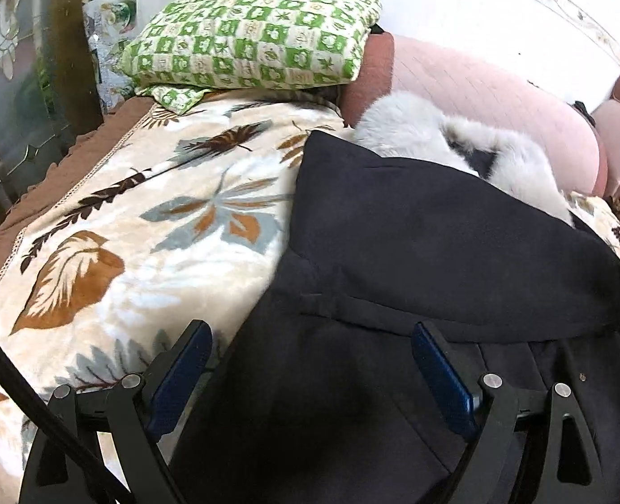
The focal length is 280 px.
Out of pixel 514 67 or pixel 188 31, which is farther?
pixel 514 67

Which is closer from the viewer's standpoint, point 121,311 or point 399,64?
point 121,311

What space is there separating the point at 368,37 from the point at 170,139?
0.45 meters

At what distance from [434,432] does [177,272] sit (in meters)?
0.22

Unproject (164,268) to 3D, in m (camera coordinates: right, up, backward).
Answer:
(-0.124, -0.014, -0.212)

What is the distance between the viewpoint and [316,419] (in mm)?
125

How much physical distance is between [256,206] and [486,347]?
0.26 meters

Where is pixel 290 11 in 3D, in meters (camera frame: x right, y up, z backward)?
(-0.032, 0.392, -0.324)

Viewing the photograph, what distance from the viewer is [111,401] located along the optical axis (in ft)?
0.18

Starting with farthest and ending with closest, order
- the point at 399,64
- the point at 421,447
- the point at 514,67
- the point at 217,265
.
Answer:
the point at 514,67 > the point at 399,64 > the point at 217,265 > the point at 421,447

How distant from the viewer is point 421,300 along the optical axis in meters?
0.18

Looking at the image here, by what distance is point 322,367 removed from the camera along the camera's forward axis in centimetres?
14.4

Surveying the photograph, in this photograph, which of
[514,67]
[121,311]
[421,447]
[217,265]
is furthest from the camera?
[514,67]

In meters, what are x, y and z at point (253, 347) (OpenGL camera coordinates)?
(-0.031, -0.053, -0.145)

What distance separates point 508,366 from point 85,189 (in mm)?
532

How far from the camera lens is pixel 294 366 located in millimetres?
143

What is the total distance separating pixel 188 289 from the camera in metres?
0.20

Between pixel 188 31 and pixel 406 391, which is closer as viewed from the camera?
pixel 406 391

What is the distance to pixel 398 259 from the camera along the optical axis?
0.20 metres

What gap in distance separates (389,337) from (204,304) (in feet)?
0.43

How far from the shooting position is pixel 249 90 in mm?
459

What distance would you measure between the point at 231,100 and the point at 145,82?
214 mm

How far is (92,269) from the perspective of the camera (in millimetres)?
189
